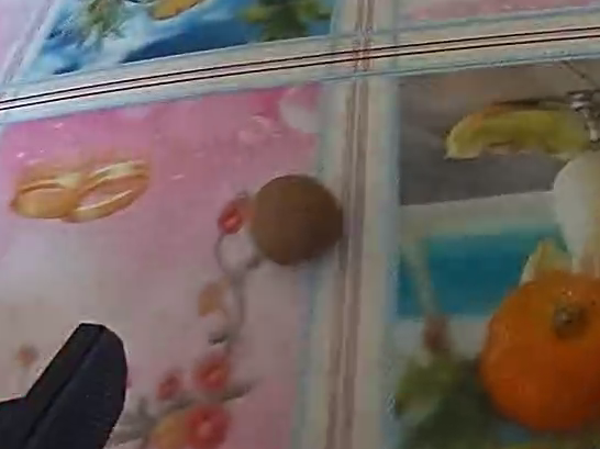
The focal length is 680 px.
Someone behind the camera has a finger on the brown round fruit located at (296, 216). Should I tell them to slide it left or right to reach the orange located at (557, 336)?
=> Right
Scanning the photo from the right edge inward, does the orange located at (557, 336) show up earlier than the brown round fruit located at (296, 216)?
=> Yes
